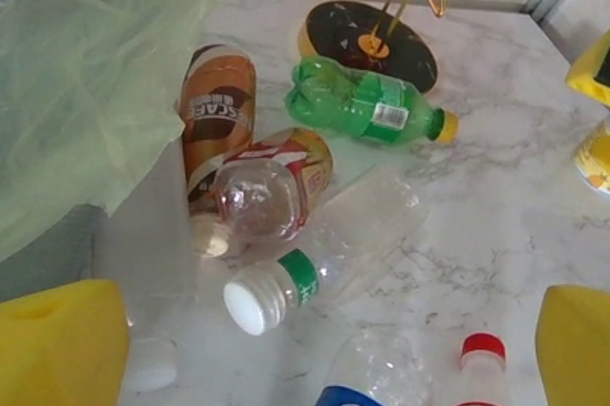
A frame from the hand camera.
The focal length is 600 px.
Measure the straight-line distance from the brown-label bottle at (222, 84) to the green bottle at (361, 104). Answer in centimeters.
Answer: Taking depth into account, the brown-label bottle at (222, 84) and the green bottle at (361, 104) are 12.6 cm apart.
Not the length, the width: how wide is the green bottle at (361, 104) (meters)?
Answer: The physical width of the green bottle at (361, 104) comes out to 0.059 m.
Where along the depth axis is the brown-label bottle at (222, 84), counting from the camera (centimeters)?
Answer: The brown-label bottle at (222, 84) sits 45.1 cm from the camera.
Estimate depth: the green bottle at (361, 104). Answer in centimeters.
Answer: The distance from the camera to the green bottle at (361, 104) is 51.4 cm.
